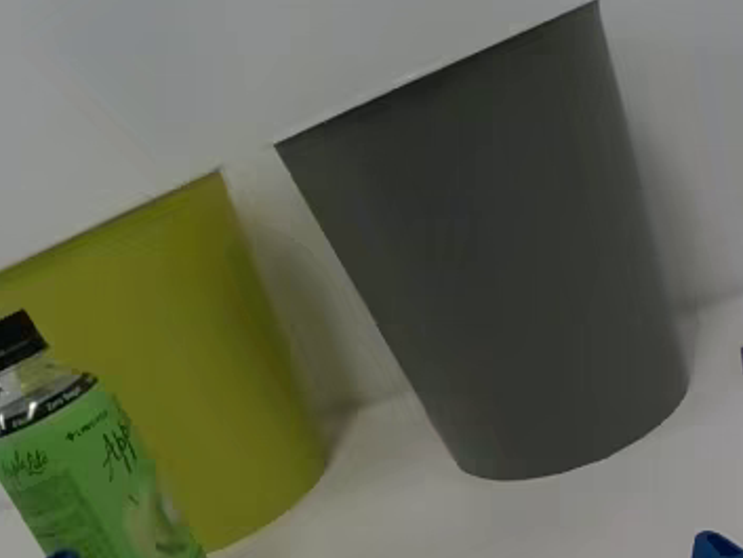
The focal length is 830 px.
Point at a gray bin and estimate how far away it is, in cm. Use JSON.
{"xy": [506, 236], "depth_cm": 41.4}
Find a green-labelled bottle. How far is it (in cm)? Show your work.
Location: (64, 453)
Edge pixels: (41, 545), (156, 475)
Size in pixels = sqrt((156 - 41)**2 + (545 - 475)**2) = 135 px
Actual size ~ 6.0 cm
Depth = focal length * actual size / size in pixels = 830 * 6.0 / 135 = 36.9 cm
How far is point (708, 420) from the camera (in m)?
0.447
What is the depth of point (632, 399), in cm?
45.4
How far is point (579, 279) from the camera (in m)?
0.428
